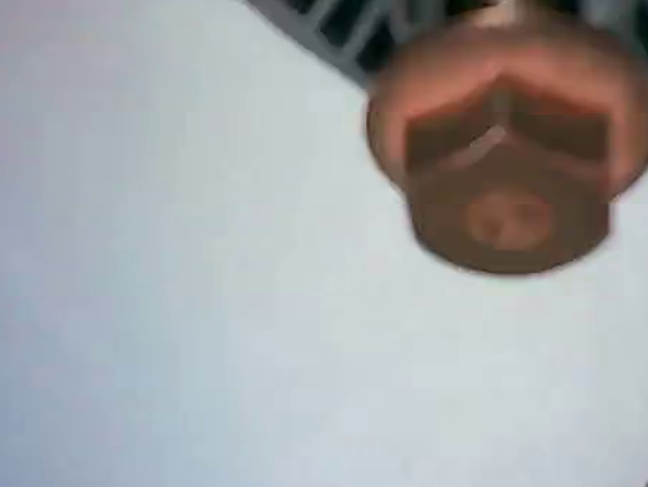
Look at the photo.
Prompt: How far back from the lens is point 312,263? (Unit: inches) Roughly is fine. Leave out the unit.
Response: 9

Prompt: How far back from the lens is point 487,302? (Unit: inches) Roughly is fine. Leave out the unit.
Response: 9

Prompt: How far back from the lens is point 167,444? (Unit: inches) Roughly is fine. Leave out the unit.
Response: 10

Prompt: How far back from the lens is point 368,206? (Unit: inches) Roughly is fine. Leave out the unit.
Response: 8

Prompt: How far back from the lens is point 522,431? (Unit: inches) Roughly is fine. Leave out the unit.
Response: 9

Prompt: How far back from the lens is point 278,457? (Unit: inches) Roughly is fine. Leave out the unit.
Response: 9

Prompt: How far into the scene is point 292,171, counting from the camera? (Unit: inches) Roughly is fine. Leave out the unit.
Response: 9

